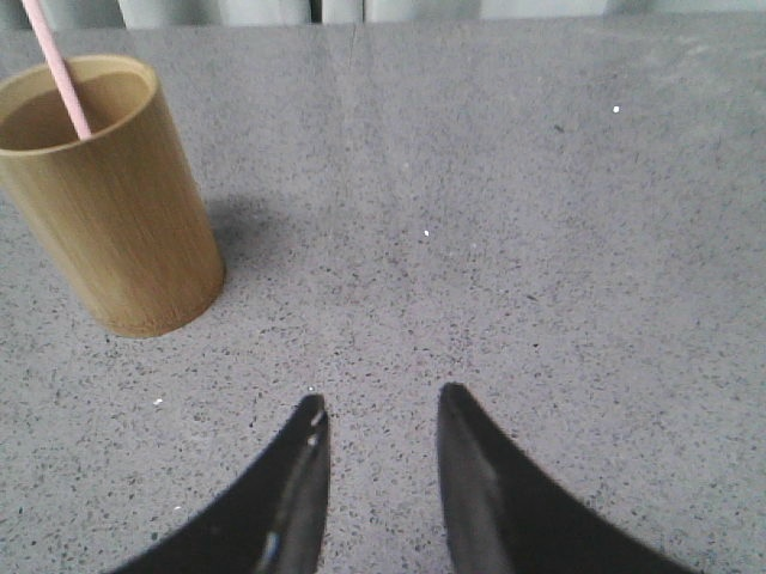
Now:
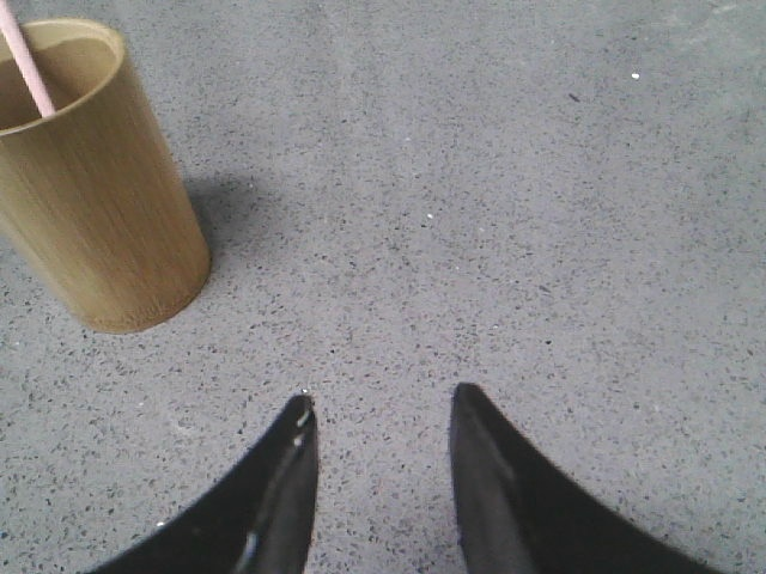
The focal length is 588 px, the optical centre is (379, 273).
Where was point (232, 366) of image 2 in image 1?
[244, 366]
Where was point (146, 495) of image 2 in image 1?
[164, 482]
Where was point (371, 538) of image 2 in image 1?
[372, 520]
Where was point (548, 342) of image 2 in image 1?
[535, 345]
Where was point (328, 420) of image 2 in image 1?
[332, 414]
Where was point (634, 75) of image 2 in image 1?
[615, 109]
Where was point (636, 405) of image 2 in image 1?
[616, 401]
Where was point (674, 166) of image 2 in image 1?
[651, 189]
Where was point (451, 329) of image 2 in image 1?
[446, 333]
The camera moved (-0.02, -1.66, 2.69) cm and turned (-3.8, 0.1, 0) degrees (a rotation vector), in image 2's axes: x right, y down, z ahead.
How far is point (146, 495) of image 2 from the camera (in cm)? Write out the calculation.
Match in image 1: (164, 482)
Lens distortion: small
Without the rotation = (164, 482) rotated by (3.8, -0.1, 0) degrees = (167, 439)
Shift in y = 439 - 495 = -56 px
Pixels from centre = 439 - 273 = 166 px
Depth = (focal length * move down - pixels from centre * move ahead) / shift = (588 * (-1.66) - 166 * 2.69) / (-56) = (-976.08 - 446.54) / (-56) = -1422.62 / (-56) = 25.4 cm
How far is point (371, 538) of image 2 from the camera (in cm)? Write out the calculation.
Match in image 1: (372, 520)
Lens distortion: small
Without the rotation = (372, 520) rotated by (3.8, -0.1, 0) degrees = (371, 475)
Shift in y = 475 - 538 = -63 px
Pixels from centre = 475 - 273 = 202 px
Depth = (focal length * move down - pixels from centre * move ahead) / shift = (588 * (-1.66) - 202 * 2.69) / (-63) = (-976.08 - 543.38) / (-63) = -1519.46 / (-63) = 24.1 cm
